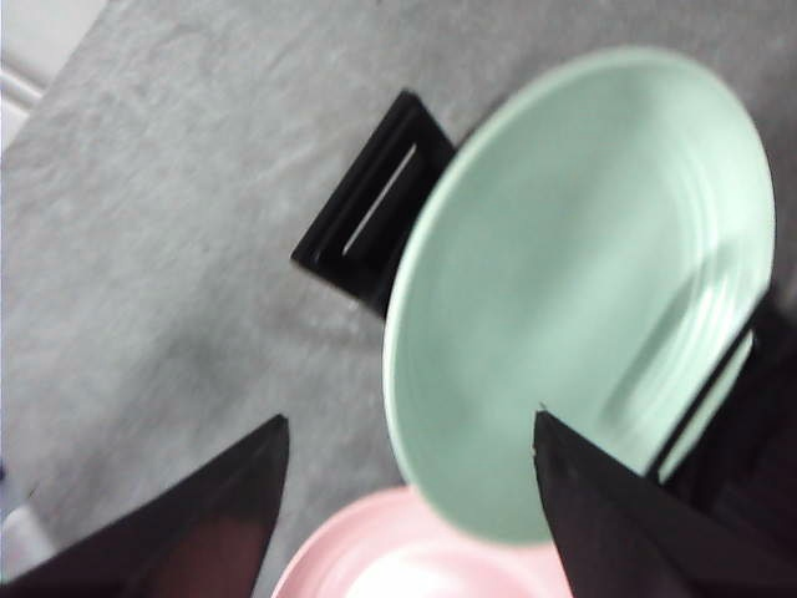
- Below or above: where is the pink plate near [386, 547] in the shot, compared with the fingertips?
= below
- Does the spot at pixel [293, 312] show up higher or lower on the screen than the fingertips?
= higher
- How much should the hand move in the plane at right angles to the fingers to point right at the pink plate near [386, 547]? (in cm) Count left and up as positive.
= (1.3, -18.4)
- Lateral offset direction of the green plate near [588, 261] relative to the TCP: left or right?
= right
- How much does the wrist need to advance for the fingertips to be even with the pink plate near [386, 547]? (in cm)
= 15.0
